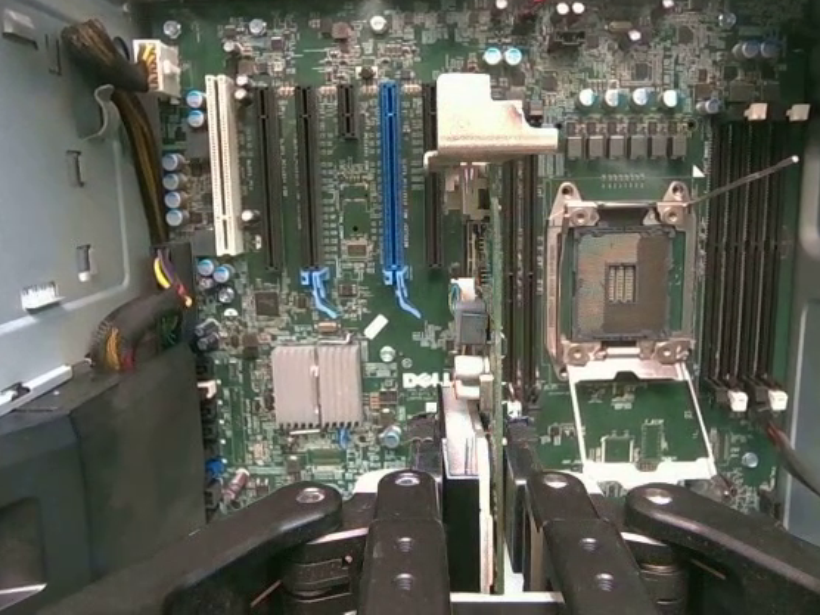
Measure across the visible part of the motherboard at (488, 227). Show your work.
Real span ≈ 31.7 cm
Endpoints: (171, 226), (793, 228)
Apparent span = √((793 - 171)² + (228 - 226)²) = 622 px
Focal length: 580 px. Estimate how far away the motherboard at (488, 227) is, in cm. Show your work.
Distance from the camera = focal length × real span / apparent span = 580 × 31.7 / 622 = 29.6 cm
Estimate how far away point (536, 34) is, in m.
0.281
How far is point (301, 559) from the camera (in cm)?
9.5
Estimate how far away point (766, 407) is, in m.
0.289
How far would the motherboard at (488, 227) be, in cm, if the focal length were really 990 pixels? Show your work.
Distance from the camera = focal length × real span / apparent span = 990 × 31.7 / 622 = 50.5 cm
